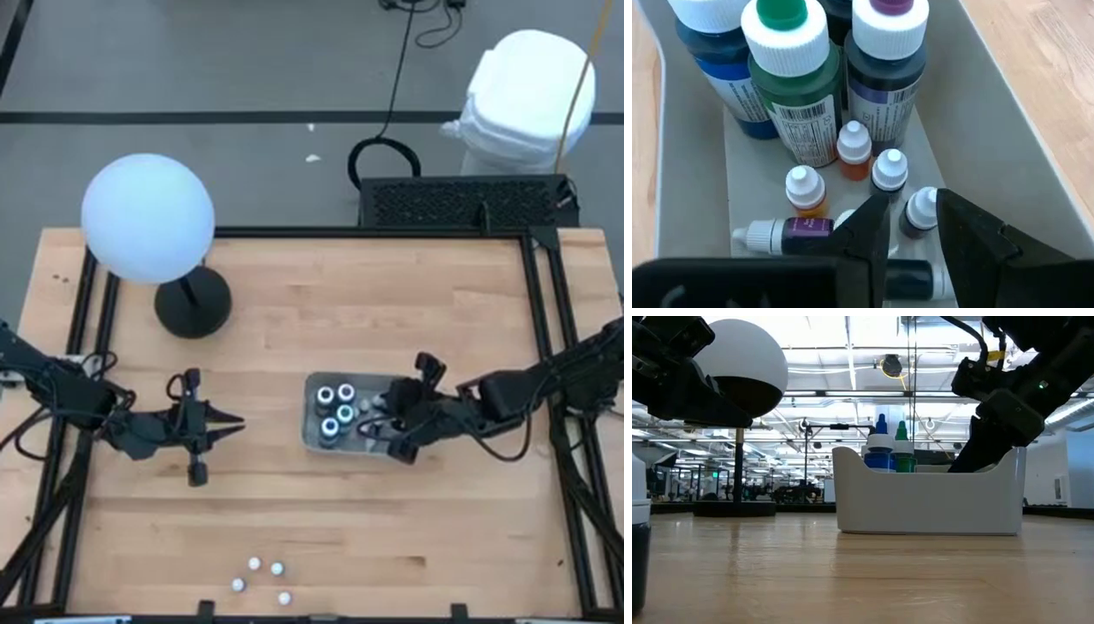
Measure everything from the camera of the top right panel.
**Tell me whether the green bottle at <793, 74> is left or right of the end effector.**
Left

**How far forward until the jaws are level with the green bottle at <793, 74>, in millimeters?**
6 mm

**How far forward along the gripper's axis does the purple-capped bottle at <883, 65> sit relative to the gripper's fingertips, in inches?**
0.8 in

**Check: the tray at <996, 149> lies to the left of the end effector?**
No

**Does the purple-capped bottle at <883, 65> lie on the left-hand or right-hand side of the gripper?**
Left

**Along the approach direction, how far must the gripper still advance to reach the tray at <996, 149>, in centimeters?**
2.0 cm

